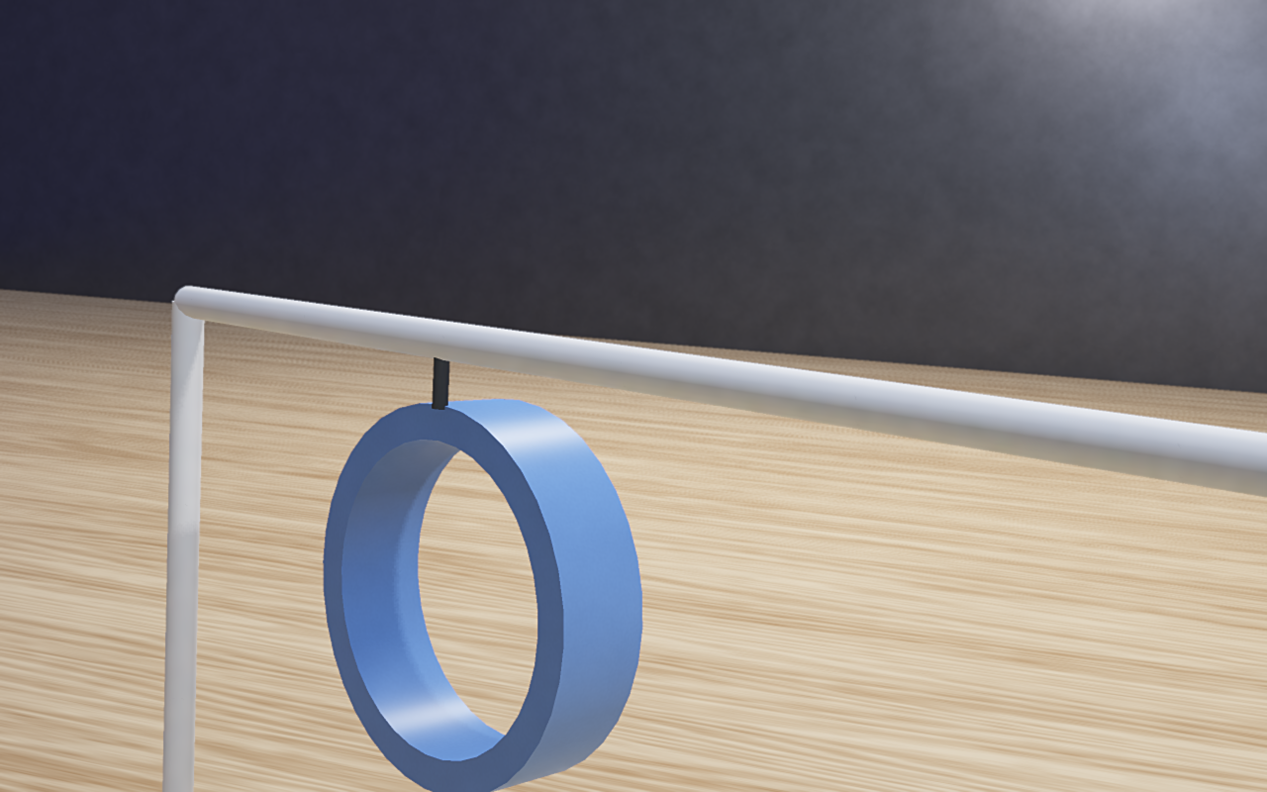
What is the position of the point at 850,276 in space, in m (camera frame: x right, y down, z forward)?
(0.462, -0.254, 3.155)

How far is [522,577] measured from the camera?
1.071m

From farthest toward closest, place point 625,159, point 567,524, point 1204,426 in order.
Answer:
point 625,159 > point 567,524 > point 1204,426

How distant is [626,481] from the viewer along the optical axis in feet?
4.918

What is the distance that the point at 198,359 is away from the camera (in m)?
0.429

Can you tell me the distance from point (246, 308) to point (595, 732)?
0.492ft

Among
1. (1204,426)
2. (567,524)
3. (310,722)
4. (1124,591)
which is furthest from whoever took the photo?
(1124,591)

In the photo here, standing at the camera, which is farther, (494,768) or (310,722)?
(310,722)

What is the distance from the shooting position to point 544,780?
2.246 ft

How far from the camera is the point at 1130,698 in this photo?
861 mm

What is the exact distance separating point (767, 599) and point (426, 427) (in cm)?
72.5

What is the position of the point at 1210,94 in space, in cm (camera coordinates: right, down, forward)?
(112.2, -58.7, 288.8)

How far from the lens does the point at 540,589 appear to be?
323 millimetres

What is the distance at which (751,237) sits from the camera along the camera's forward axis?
3220 mm

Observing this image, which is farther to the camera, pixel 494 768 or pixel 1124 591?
pixel 1124 591

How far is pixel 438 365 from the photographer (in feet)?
1.126

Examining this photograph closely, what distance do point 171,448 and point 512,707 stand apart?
1.283 ft

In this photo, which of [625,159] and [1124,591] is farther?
[625,159]

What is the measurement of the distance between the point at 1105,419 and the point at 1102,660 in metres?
0.765

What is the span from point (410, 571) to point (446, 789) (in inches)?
2.56

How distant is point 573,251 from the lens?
3.361 m

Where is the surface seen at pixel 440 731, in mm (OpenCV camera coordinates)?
(-48, 83, 369)

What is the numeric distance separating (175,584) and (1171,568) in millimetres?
985
